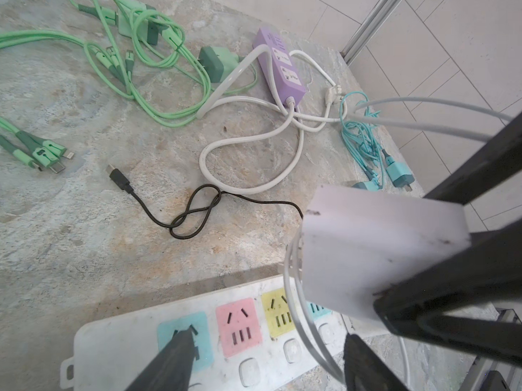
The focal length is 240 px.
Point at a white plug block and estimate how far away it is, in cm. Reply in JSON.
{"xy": [374, 244], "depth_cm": 8.0}
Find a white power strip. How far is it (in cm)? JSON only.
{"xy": [114, 347], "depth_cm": 14.7}
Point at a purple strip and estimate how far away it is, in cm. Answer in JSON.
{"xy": [280, 62], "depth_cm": 40.1}
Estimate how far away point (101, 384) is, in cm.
13.7
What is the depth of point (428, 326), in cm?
7.8
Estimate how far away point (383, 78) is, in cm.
66.5
